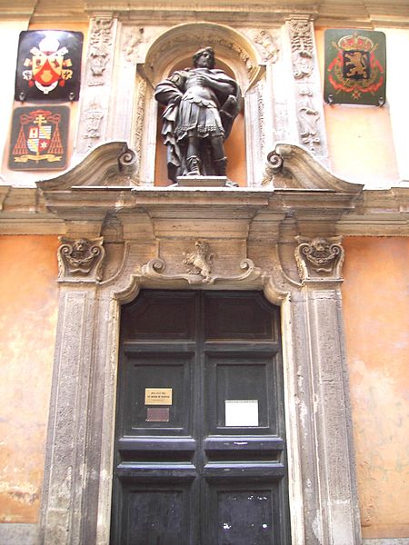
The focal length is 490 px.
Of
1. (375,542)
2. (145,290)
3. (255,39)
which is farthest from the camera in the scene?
(255,39)

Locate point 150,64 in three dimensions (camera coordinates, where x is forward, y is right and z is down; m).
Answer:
(5.49, -0.60, -2.33)

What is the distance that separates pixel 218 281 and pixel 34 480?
2240 millimetres

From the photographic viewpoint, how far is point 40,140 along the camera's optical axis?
4.95 meters

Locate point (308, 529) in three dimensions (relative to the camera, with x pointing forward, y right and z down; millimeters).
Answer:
(3801, 806, 1988)

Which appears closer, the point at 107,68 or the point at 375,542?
the point at 375,542

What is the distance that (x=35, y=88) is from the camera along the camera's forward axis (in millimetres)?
5172

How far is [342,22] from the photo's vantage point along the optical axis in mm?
5582

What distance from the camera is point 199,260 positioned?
4.37 m

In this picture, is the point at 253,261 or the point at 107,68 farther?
the point at 107,68

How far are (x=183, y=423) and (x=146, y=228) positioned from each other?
1.76m

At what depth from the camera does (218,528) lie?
401 cm

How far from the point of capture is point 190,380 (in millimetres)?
4359

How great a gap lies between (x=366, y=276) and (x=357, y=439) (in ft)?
4.71

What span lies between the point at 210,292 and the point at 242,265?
1.41 ft

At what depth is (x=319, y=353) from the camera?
414 centimetres

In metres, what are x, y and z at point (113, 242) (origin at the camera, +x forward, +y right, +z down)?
(4.51, -0.84, -0.28)

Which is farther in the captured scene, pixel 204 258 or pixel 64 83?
pixel 64 83

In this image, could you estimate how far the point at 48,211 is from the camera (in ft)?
14.7

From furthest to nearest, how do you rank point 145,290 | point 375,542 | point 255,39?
1. point 255,39
2. point 145,290
3. point 375,542

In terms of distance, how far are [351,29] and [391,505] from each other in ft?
15.9

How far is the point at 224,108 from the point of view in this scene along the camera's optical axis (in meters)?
5.06

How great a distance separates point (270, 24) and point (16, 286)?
3993mm
